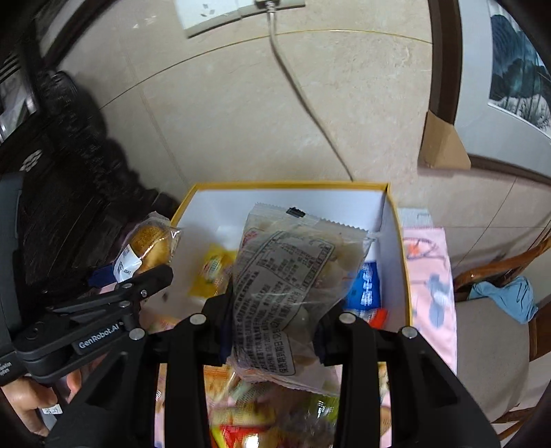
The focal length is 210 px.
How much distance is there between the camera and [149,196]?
37.8cm

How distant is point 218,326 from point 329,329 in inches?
1.77

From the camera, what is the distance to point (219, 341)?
0.071m

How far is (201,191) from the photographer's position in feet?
1.177

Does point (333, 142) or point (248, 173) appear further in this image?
point (248, 173)

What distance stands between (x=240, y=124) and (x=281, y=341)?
32.2cm

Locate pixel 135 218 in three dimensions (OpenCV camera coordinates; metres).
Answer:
(-0.332, -0.018, 0.434)

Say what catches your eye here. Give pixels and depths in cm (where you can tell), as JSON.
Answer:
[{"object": "blue packet", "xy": [368, 283], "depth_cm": 27.5}, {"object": "cable", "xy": [303, 93]}, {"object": "yellow packet", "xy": [214, 269], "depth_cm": 32.7}, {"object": "wooden chair", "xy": [496, 331]}]

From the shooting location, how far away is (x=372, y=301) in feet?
0.852

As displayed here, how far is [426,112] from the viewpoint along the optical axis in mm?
229

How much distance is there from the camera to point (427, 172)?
1.022ft

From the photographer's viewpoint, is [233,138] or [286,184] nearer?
[286,184]

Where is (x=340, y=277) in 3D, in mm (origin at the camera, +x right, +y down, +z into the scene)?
(29, 23, 89)

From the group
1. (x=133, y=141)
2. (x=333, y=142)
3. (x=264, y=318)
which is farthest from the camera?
(x=133, y=141)

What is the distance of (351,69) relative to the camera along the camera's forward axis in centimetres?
21.5

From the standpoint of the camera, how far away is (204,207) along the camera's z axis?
1.251 feet

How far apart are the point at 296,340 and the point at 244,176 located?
1.175 feet

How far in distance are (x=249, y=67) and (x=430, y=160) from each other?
30.7 cm
